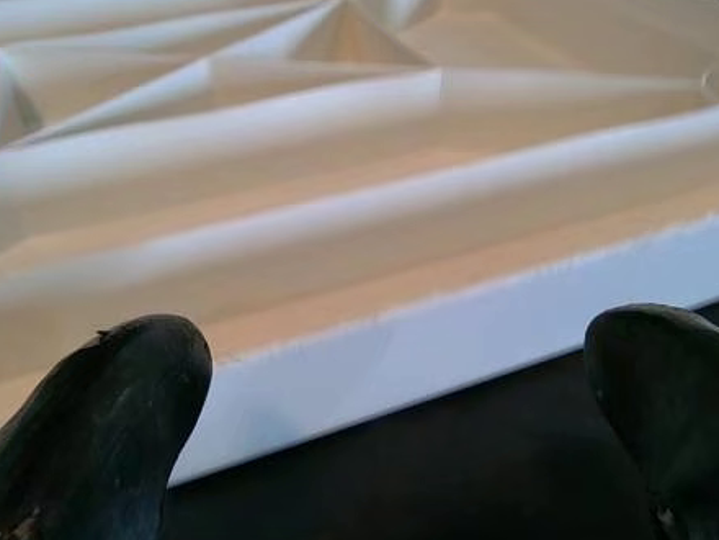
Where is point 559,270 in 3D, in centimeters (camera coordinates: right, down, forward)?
(4.3, 0.0, 14.1)

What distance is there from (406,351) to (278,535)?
0.045 meters

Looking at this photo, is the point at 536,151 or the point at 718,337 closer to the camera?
the point at 718,337

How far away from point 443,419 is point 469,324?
0.024 m

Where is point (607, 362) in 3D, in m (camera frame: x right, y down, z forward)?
(0.036, 0.013, 0.096)

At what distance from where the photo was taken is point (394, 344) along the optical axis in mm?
138

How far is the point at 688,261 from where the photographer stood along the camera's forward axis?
6.17 inches

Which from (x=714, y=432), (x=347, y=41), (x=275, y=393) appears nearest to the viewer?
(x=714, y=432)

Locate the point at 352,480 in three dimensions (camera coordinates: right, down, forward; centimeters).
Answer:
(-0.2, 4.4, 13.9)

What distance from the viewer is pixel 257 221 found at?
0.153 m

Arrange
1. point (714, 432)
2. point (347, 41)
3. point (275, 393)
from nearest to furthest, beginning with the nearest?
point (714, 432), point (275, 393), point (347, 41)

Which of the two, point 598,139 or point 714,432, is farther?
point 598,139

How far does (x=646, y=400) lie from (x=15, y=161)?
16.6 centimetres

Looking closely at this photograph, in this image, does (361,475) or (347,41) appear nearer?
(361,475)

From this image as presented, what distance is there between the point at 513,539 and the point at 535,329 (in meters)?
0.046

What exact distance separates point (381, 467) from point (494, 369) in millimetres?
35

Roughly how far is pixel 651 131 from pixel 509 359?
0.263 feet

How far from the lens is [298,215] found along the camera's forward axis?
0.155 meters

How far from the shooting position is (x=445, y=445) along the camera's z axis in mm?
145

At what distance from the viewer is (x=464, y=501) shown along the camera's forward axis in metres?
0.134

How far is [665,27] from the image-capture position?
0.257 metres

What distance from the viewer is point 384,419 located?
0.151 metres

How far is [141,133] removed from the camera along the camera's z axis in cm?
18.3
